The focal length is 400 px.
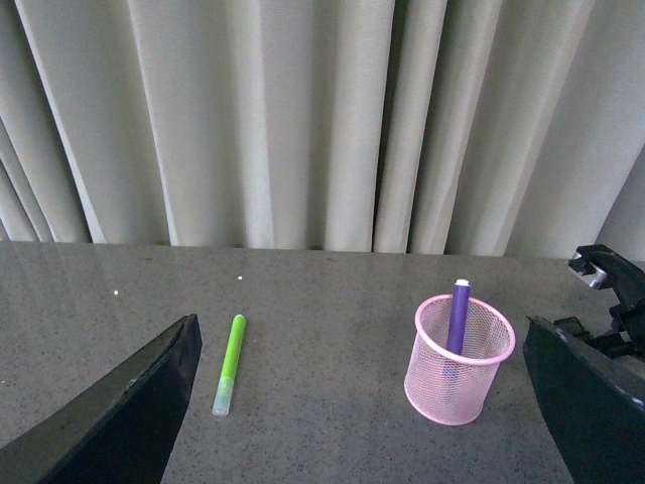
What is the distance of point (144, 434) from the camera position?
0.075m

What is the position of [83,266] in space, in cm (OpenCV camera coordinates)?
(-35.8, 2.8, 59.9)

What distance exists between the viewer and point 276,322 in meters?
0.515

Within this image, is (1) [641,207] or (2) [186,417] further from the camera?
(1) [641,207]

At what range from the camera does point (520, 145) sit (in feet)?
1.873

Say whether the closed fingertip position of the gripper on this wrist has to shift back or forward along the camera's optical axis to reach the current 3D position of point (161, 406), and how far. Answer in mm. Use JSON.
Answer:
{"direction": "back", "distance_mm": 20}

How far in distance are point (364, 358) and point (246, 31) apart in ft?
1.382

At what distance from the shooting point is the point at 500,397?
0.427 meters

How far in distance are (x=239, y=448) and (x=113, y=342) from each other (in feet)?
0.701

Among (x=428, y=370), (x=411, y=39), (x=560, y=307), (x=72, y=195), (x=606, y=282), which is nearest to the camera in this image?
(x=428, y=370)

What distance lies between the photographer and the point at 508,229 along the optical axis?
2.135 ft

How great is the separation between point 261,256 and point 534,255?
0.482 metres

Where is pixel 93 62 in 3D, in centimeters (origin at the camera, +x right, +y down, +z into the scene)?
(-29.7, -24.1, 51.6)

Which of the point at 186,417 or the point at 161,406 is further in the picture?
the point at 186,417

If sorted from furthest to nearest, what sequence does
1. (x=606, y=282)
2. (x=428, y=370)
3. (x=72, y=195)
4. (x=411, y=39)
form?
(x=72, y=195) > (x=411, y=39) > (x=606, y=282) > (x=428, y=370)

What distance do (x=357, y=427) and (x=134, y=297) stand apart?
0.343m

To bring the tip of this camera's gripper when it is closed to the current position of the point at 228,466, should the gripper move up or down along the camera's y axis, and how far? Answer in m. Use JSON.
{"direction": "down", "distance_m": 0.169}

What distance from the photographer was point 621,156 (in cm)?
58.1

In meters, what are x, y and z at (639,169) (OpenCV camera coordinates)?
(0.489, -0.120, 0.614)

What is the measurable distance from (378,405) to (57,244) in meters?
0.568

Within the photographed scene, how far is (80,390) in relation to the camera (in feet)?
1.349

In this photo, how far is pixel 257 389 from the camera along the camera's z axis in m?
0.421

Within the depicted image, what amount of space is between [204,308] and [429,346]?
1.007 ft

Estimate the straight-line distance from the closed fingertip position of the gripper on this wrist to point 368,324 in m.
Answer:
0.428

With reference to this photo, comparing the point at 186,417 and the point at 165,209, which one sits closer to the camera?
the point at 186,417

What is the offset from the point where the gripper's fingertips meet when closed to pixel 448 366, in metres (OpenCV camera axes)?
(0.103, 0.083, 0.253)

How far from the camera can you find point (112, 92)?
0.545 metres
